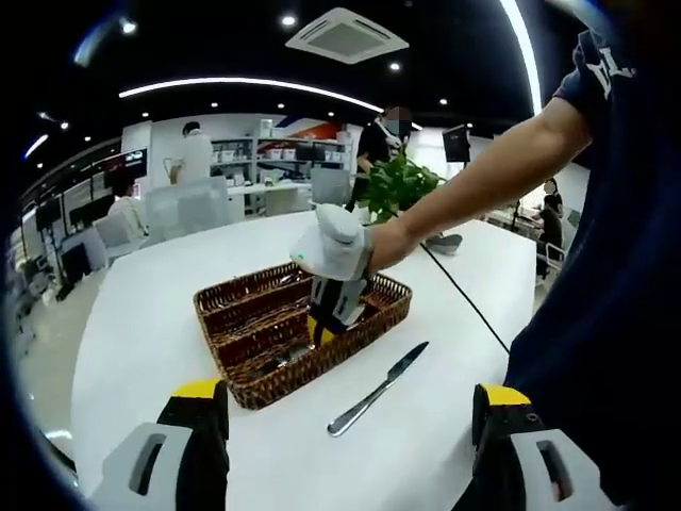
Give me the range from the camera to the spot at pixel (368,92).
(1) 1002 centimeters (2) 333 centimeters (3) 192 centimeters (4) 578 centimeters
2

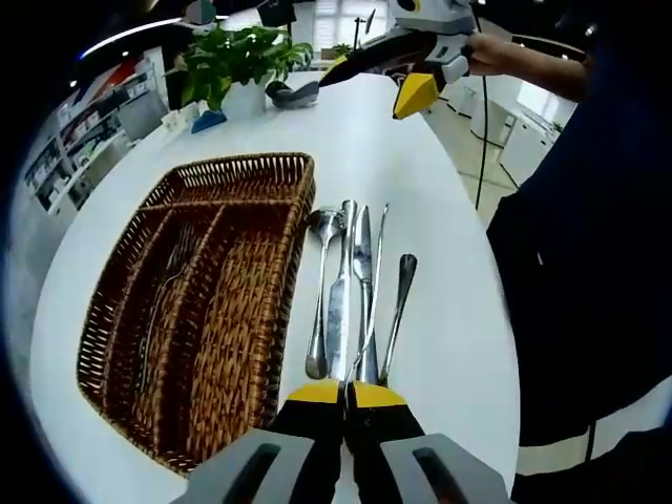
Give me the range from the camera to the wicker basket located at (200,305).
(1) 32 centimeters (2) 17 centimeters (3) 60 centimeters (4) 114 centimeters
2

